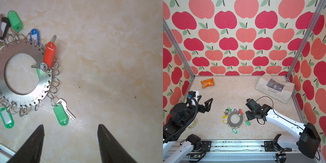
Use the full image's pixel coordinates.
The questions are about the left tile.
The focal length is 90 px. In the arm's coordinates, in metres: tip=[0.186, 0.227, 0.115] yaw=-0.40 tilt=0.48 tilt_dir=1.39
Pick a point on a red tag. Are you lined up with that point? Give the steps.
Red tag: at (49, 54)
Where the gripper would land: (74, 102)
Gap right in the image ≈ -0.048 m
Gap up in the image ≈ 0.094 m
Image right, in the arm's axes = (cos(yaw), sin(yaw)) = (cos(-0.40), sin(-0.40)) = (0.921, -0.389)
Image up, in the arm's axes = (-sin(yaw), cos(yaw)) = (0.389, 0.921)
Move = gap right × image right + gap up × image up = -0.048 × (0.921, -0.389) + 0.094 × (0.389, 0.921) = (-0.008, 0.105) m
Goal = tip + move = (0.186, 0.227) + (-0.008, 0.105) = (0.178, 0.332) m
Length of the move = √((-0.008)² + 0.105²) = 0.105 m
Lined up (within 0.02 m)? 0.105 ≥ 0.02, so no
